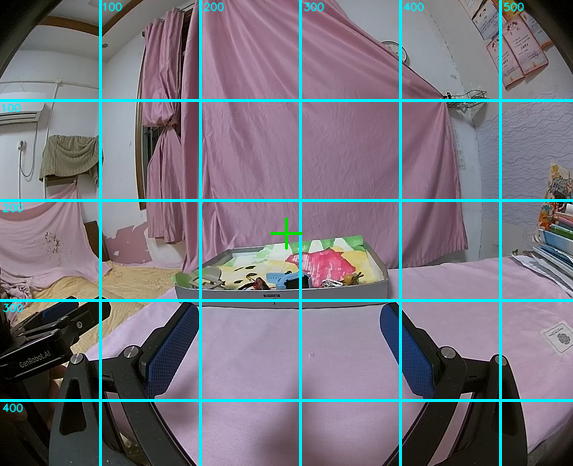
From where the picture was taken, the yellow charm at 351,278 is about 33.2 cm away.
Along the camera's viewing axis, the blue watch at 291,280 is 31.2 cm out.
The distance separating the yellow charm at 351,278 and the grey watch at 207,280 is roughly 24.8 cm.
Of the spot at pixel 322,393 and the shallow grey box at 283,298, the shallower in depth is the spot at pixel 322,393.
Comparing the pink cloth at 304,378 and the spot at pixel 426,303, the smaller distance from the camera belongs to the pink cloth at 304,378.
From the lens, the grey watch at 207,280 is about 37.3 cm away.
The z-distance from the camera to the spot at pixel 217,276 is 36.7 cm.
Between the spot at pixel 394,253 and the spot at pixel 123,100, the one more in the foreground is the spot at pixel 394,253.
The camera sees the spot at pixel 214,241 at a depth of 108.4 cm.
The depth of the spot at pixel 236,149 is 113.5 cm.
